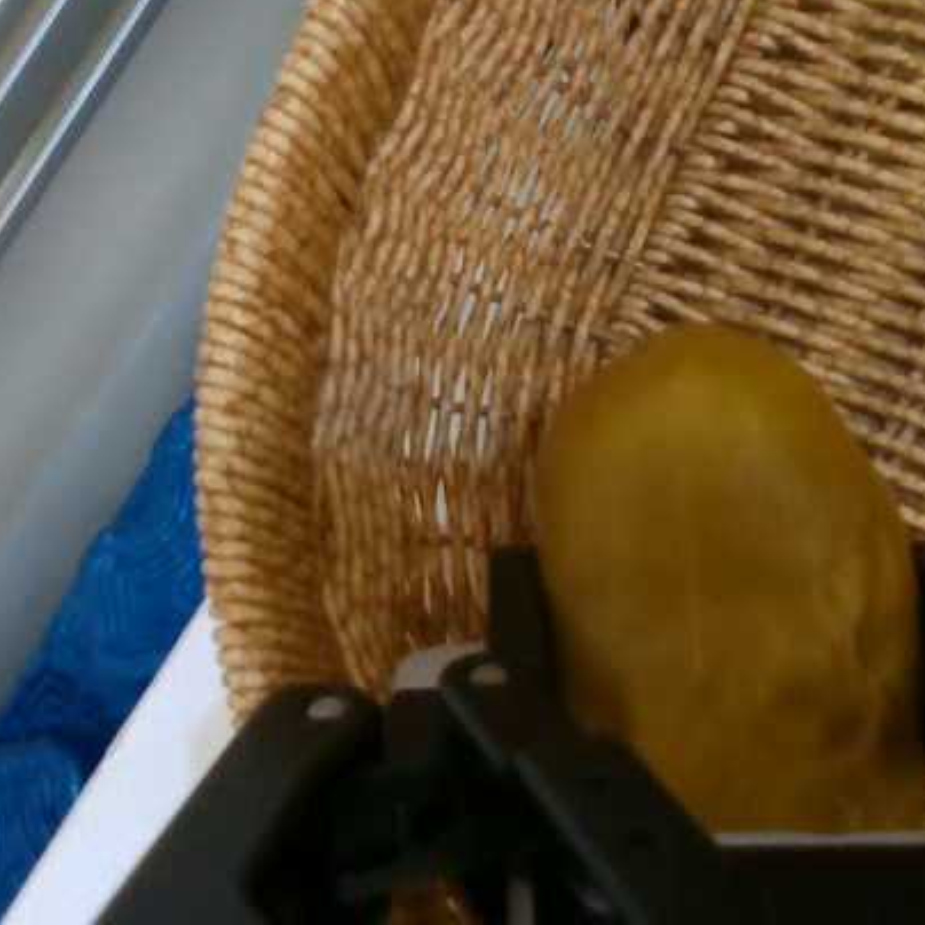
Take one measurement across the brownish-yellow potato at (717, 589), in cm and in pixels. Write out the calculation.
Actual size ≈ 4.3 cm
Edges: (556, 613), (912, 561)
Size in pixels = √((912 − 556)² + (613 − 561)²) = 360 px
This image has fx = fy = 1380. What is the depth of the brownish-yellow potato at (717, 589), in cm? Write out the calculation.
Distance from the camera = focal length × actual size ÷ size in pixels = 1380 × 4.3 ÷ 360 = 16.5 cm
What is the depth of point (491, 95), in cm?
22.7
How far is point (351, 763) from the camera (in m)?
0.129
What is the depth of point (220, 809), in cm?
11.7
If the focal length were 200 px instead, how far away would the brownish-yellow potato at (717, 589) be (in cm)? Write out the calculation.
Distance from the camera = focal length × actual size ÷ size in pixels = 200 × 4.3 ÷ 360 = 2.4 cm
